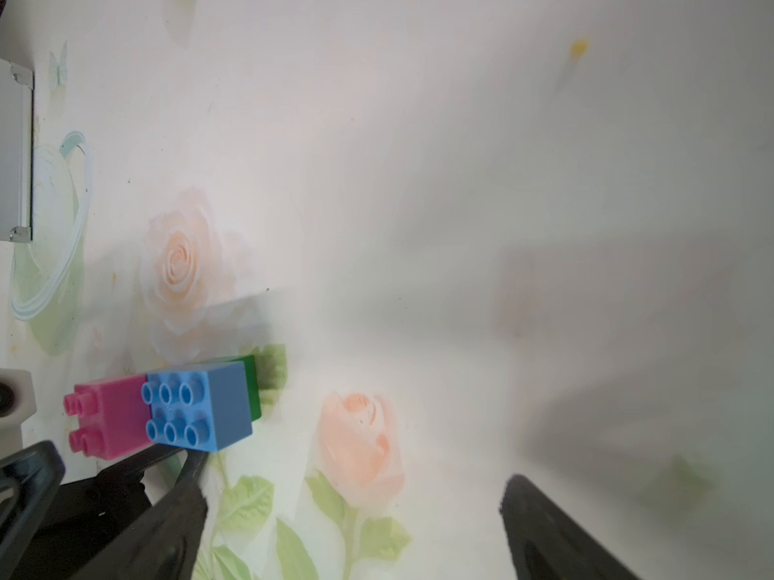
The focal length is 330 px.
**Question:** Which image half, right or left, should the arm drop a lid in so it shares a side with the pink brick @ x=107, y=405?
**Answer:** left

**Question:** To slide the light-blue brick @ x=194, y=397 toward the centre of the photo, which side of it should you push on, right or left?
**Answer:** left

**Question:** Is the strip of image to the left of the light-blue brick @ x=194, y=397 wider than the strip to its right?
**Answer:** no

